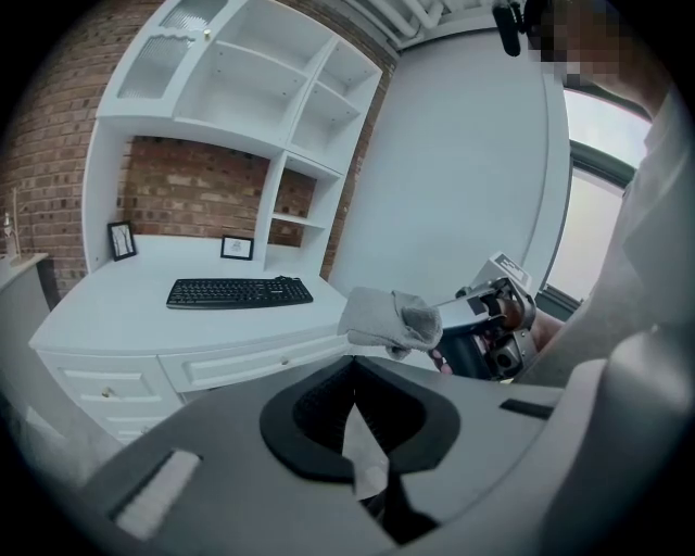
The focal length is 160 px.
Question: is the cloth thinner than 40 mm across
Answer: Nope.

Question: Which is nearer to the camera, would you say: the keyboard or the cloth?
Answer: cloth

